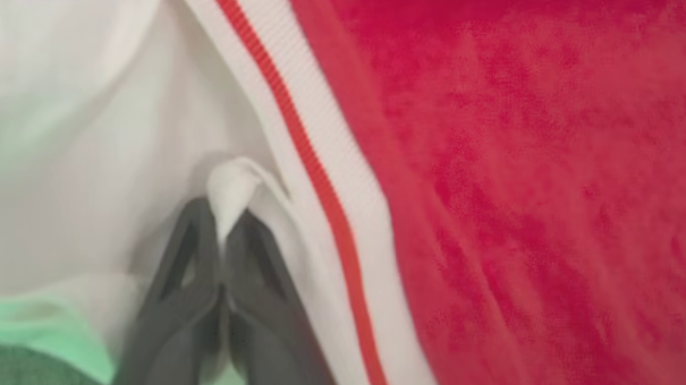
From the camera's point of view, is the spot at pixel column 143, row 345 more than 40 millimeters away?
yes
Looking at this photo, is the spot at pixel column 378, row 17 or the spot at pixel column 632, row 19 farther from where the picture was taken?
I think the spot at pixel column 632, row 19.
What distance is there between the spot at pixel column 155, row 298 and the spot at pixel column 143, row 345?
Close to 8 millimeters.
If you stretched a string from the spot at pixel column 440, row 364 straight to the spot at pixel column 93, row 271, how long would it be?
66 millimeters or so.
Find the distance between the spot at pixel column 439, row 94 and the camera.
116 millimeters or so.
